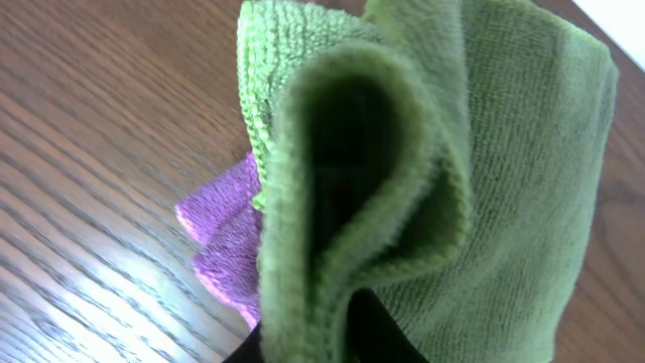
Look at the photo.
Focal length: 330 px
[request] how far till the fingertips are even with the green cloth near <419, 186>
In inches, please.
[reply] 0.4 inches
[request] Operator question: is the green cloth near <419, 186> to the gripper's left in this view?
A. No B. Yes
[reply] A
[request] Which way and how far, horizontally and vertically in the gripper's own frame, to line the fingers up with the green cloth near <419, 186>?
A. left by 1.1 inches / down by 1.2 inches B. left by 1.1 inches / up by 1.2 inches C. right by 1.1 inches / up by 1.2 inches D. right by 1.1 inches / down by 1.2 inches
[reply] C
